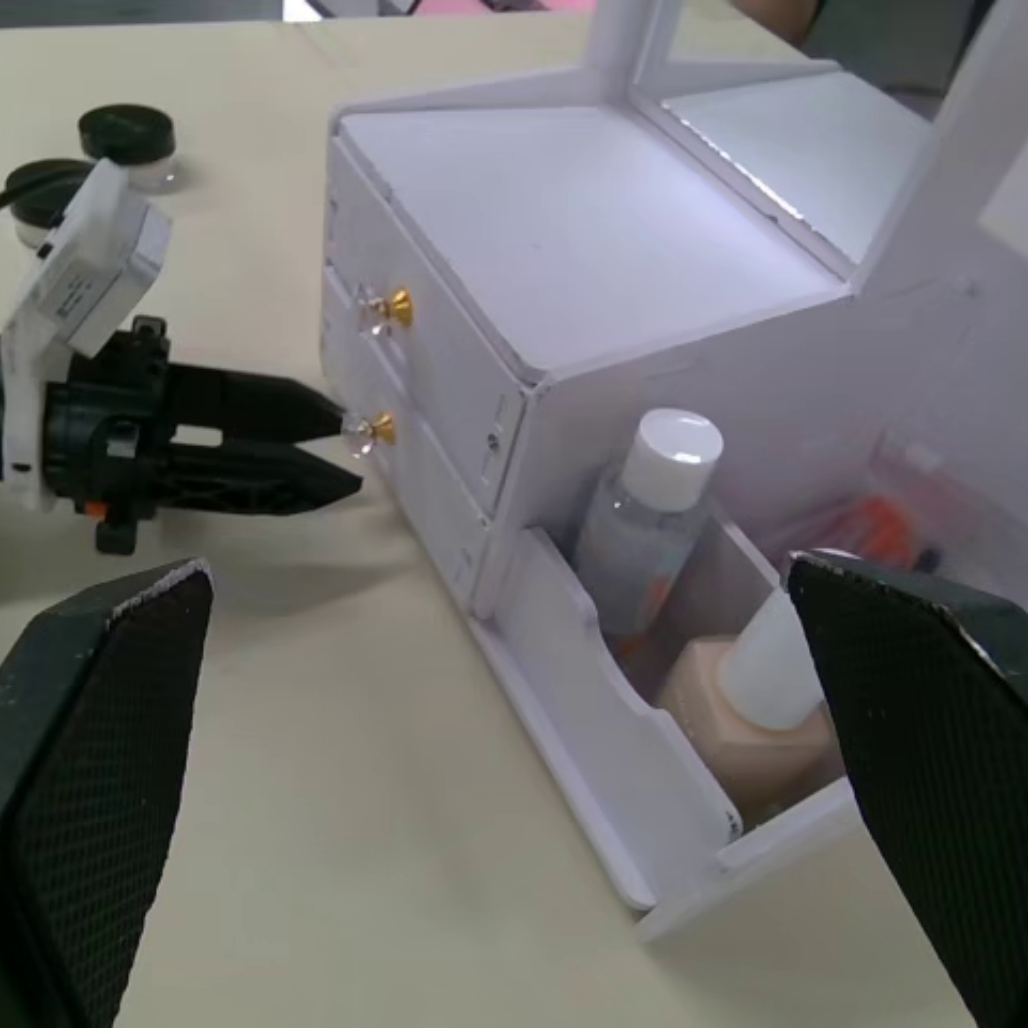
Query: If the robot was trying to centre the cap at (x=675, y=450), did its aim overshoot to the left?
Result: yes
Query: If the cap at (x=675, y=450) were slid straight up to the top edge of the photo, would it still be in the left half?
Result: no
